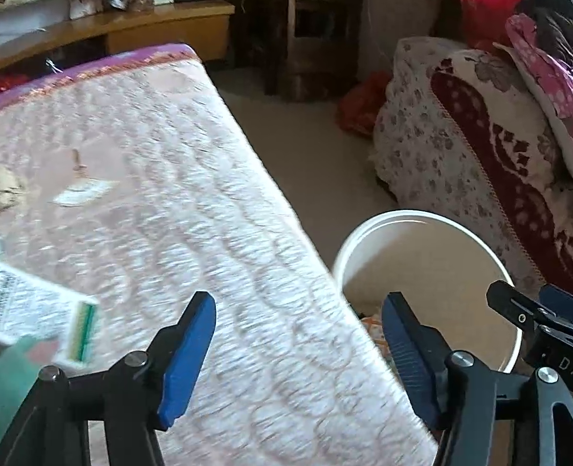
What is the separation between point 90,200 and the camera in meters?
0.253

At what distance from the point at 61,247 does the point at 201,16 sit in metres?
1.211

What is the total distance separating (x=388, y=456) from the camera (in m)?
0.150

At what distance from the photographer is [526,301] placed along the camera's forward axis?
0.459 ft

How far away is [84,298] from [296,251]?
0.521ft

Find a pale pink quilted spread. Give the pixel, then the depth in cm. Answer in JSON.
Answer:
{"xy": [174, 198], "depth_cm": 26.8}

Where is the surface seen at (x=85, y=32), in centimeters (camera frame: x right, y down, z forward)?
(-80.2, -76.9, 85.6)

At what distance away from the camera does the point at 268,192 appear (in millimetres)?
285

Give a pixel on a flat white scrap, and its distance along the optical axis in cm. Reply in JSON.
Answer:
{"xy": [82, 193], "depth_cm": 25.8}

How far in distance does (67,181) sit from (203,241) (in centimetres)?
17.5

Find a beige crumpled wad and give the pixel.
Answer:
[1, 187]

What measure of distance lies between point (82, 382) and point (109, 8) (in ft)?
5.178

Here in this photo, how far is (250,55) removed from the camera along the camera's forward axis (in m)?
1.435

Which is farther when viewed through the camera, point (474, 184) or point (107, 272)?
point (474, 184)

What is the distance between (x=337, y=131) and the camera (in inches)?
46.07

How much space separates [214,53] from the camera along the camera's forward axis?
1.195 m

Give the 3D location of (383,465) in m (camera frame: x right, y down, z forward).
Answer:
(0.057, 0.142, 0.145)

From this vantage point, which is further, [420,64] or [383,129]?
[383,129]

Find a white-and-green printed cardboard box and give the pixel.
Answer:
(23, 314)

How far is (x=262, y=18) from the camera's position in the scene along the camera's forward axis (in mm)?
1198

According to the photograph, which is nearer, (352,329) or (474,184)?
(352,329)
